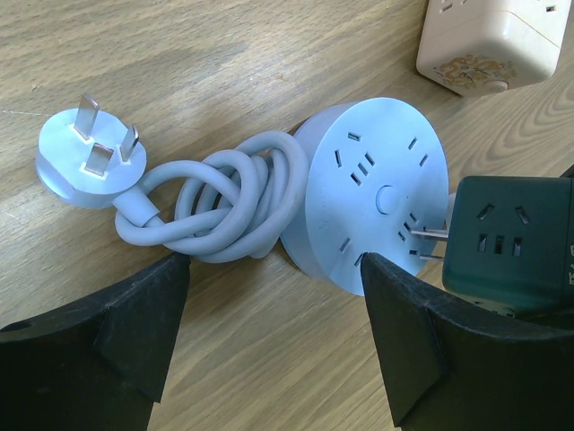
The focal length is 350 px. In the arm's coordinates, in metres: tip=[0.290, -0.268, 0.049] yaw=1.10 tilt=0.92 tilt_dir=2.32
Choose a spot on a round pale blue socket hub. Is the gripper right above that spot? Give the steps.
Round pale blue socket hub: pixel (378, 188)
Going straight down, the gripper lands at: (272, 257)
Error right in the picture ≈ 0.055 m
Error up in the picture ≈ 0.031 m
Picture right, in the arm's axes = (cos(yaw), sin(yaw)) = (cos(1.10), sin(1.10)) = (0.454, 0.891)
Picture up, in the arm's axes = (-sin(yaw), cos(yaw)) = (-0.891, 0.454)
Move = error right × picture right + error up × picture up = 0.055 × (0.454, 0.891) + 0.031 × (-0.891, 0.454) = (-0.003, 0.063) m
New position = tip + move = (0.290, -0.268) + (-0.003, 0.063) = (0.287, -0.205) m
Distance to move = √((-0.003)² + 0.063²) = 0.063 m
Lined up (within 0.02 m)? 0.063 ≥ 0.02, so no
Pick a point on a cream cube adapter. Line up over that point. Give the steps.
Cream cube adapter: pixel (482, 47)
Going straight down, the gripper lands at: (272, 257)
Error right in the picture ≈ 0.108 m
Error up in the picture ≈ 0.102 m
Picture right, in the arm's axes = (cos(yaw), sin(yaw)) = (cos(1.10), sin(1.10)) = (0.454, 0.891)
Picture up, in the arm's axes = (-sin(yaw), cos(yaw)) = (-0.891, 0.454)
Move = error right × picture right + error up × picture up = 0.108 × (0.454, 0.891) + 0.102 × (-0.891, 0.454) = (-0.042, 0.143) m
New position = tip + move = (0.290, -0.268) + (-0.042, 0.143) = (0.248, -0.125) m
Distance to move = √((-0.042)² + 0.143²) = 0.149 m
Lined up before the move (within 0.02 m)? 0.149 ≥ 0.02, so no
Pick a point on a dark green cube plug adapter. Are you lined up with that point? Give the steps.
Dark green cube plug adapter: pixel (508, 258)
Going straight down, the gripper lands at: (272, 257)
Error right in the picture ≈ 0.082 m
Error up in the picture ≈ 0.001 m
Picture right, in the arm's axes = (cos(yaw), sin(yaw)) = (cos(1.10), sin(1.10)) = (0.454, 0.891)
Picture up, in the arm's axes = (-sin(yaw), cos(yaw)) = (-0.891, 0.454)
Move = error right × picture right + error up × picture up = 0.082 × (0.454, 0.891) + 0.001 × (-0.891, 0.454) = (0.036, 0.074) m
New position = tip + move = (0.290, -0.268) + (0.036, 0.074) = (0.326, -0.194) m
Distance to move = √(0.036² + 0.074²) = 0.082 m
Lined up (within 0.02 m)? 0.082 ≥ 0.02, so no
